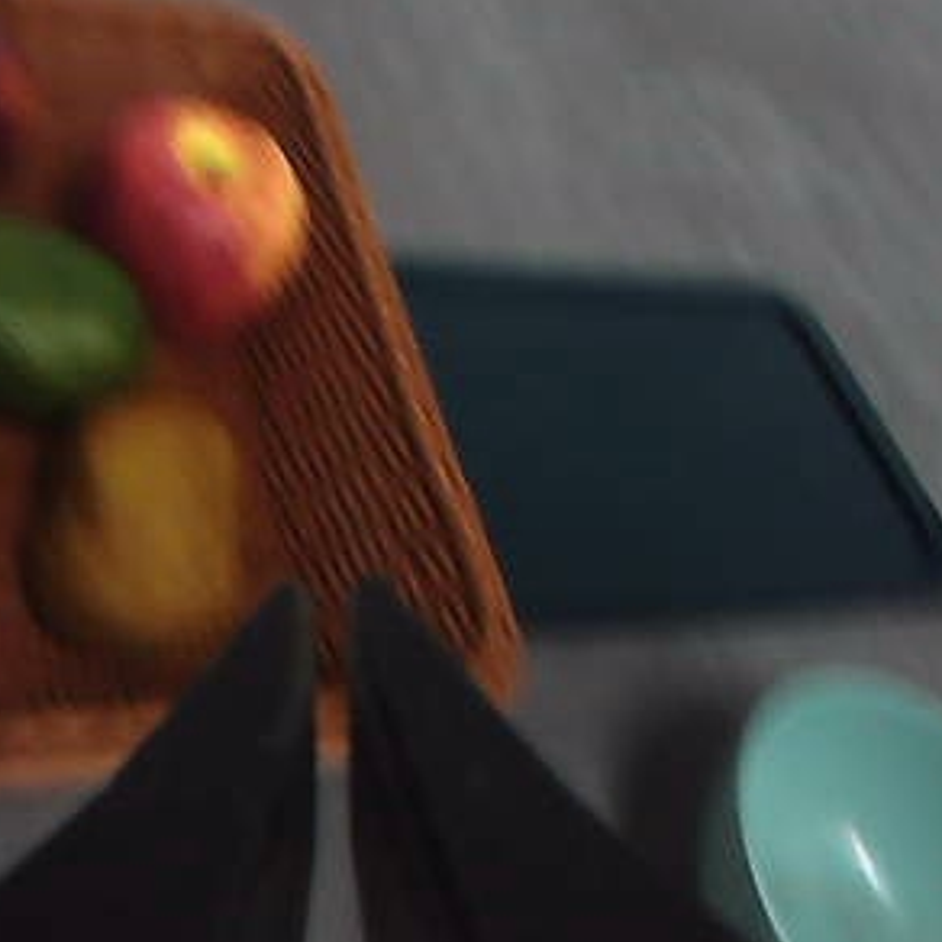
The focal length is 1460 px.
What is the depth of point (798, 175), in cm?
75.2
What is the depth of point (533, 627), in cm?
47.5
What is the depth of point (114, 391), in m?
0.42
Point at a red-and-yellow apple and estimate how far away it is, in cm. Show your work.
Location: (198, 191)
Endpoints: (130, 107), (268, 306)
Size in the image = √((268 - 130)² + (306 - 107)²) = 242 px
True size ≈ 7.6 cm
Distance from the camera = focal length · true size / size in the image = 1460 · 7.6 / 242 = 45.9 cm
